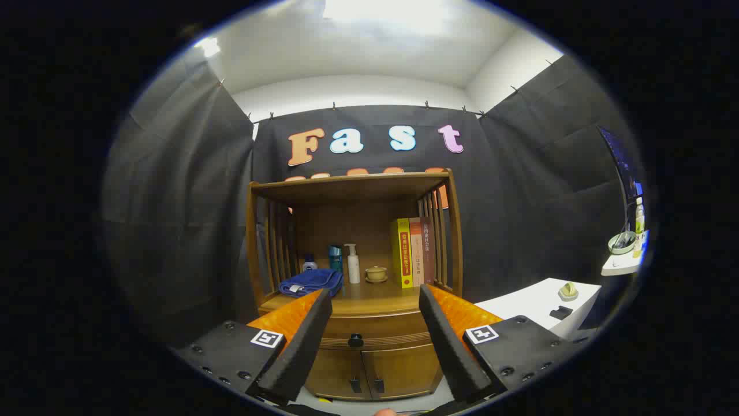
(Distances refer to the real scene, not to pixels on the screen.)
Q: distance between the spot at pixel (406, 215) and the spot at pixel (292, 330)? approx 78.7 centimeters
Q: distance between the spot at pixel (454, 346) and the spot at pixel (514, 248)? approx 149.1 centimeters
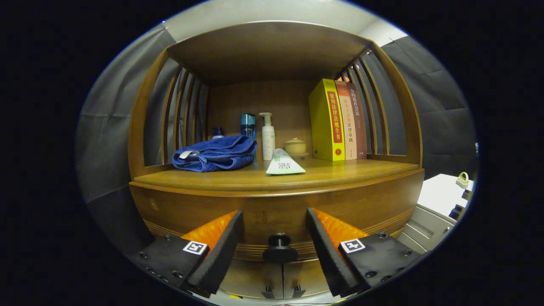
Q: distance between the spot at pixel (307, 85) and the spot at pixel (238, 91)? approx 31.1 centimeters
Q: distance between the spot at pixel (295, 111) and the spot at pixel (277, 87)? approx 15.4 centimeters
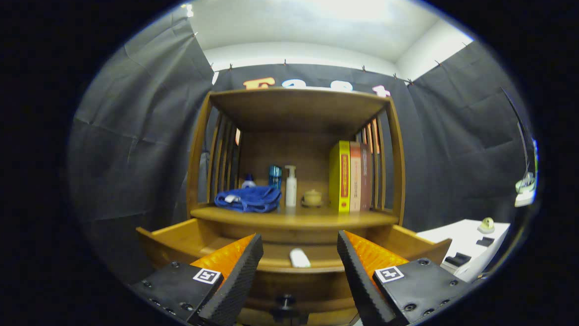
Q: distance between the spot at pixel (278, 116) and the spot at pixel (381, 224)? approx 54.2 centimeters
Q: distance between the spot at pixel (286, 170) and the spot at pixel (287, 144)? approx 13.9 centimeters
